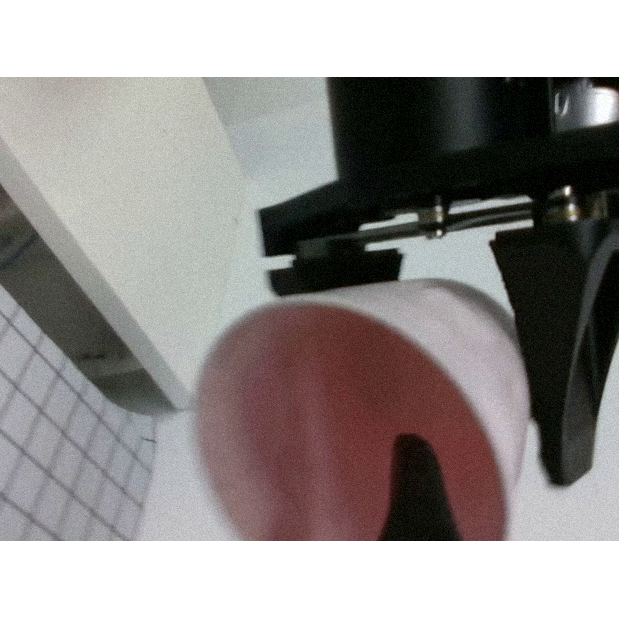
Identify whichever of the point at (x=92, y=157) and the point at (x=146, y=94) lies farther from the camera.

The farther one is the point at (x=146, y=94).

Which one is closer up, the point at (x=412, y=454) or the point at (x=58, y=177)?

The point at (x=412, y=454), it seems.

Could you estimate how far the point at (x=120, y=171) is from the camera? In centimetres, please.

I'd estimate 70.6 cm.

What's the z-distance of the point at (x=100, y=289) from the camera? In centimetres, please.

Somewhere near 65.4 cm.

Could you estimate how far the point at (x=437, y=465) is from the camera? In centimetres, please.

Roughly 9.7 cm.

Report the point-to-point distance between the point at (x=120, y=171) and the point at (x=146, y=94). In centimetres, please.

approx 14.6 cm

